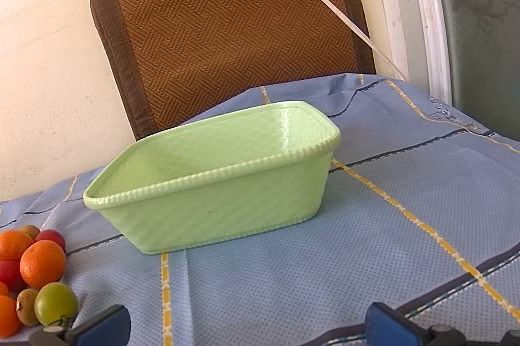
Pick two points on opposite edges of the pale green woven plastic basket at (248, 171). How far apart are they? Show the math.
Physical size ≈ 14.9 cm
Opposite edges: (93, 209), (332, 151)
Apparent size = √((332 - 93)² + (209 - 151)²) = 246 px
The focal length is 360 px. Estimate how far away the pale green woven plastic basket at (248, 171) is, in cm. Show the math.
Distance = focal length × physical size / apparent size = 360 × 14.9 / 246 = 21.8 cm
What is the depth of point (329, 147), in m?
0.204
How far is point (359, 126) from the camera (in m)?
0.371
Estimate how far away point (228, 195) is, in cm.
21.1
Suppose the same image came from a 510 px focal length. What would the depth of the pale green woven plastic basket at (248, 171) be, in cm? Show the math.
Distance = focal length × physical size / apparent size = 510 × 14.9 / 246 = 30.9 cm
